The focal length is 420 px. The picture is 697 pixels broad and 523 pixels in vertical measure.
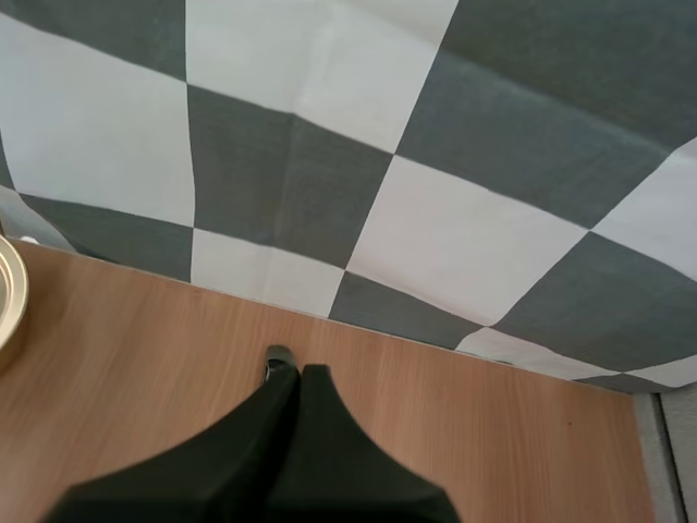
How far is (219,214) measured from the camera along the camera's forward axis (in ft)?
1.309

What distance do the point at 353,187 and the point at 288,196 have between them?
61 millimetres

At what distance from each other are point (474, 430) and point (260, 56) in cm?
41.8

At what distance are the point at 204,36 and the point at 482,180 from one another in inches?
8.34

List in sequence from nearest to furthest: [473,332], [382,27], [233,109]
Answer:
1. [382,27]
2. [233,109]
3. [473,332]

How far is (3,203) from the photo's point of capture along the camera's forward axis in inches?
15.88

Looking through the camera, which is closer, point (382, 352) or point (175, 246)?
point (175, 246)

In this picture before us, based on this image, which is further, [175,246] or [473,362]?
[473,362]

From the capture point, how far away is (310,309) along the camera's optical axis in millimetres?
480

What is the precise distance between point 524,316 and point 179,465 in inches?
15.60

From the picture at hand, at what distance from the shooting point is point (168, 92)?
304 millimetres

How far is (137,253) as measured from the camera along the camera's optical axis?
44.2 centimetres

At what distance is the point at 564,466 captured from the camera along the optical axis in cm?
46.6

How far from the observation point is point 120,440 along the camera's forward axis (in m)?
0.379

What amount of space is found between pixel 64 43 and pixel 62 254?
239 mm

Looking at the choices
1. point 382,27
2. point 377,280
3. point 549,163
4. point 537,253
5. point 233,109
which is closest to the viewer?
point 382,27

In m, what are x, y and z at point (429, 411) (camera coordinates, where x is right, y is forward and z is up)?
(0.086, 0.461, -0.159)

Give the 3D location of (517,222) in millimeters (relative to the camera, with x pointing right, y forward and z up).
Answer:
(129, 325, 33)

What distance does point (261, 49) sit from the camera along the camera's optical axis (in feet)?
0.889

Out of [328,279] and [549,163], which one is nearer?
[549,163]

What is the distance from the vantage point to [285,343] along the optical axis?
0.459 m

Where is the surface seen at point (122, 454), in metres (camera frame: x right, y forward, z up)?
(-0.204, 0.374, -0.169)

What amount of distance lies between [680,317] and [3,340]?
559mm
